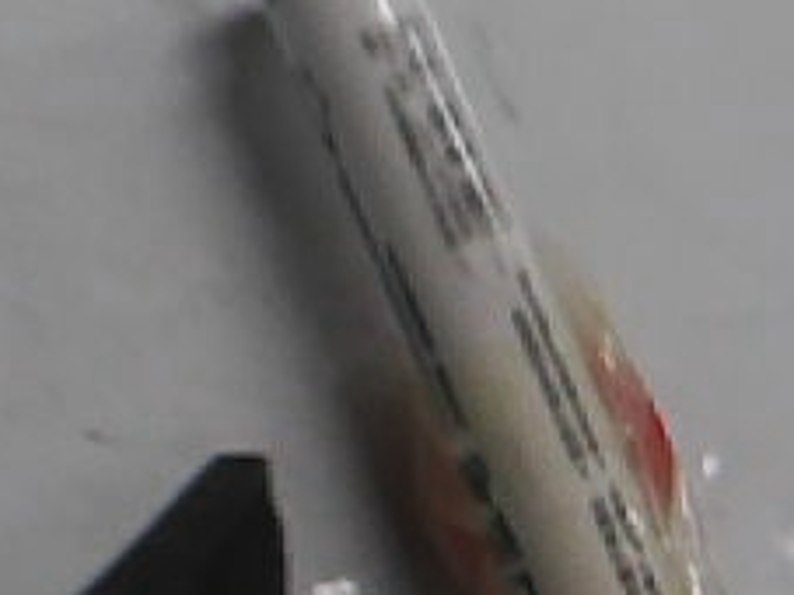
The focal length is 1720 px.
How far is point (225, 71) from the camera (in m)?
0.191
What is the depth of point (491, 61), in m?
0.208
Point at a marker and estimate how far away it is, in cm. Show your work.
Pixel: (592, 579)
Edge pixels: (471, 489), (609, 429)
Span in the image = sqrt((609 - 471)^2 + (489 - 429)^2) = 150 px
True span: about 1.5 cm
Distance = focal length * true span / span in the image = 1720 * 1.5 / 150 = 17.2 cm
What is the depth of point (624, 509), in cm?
17.7
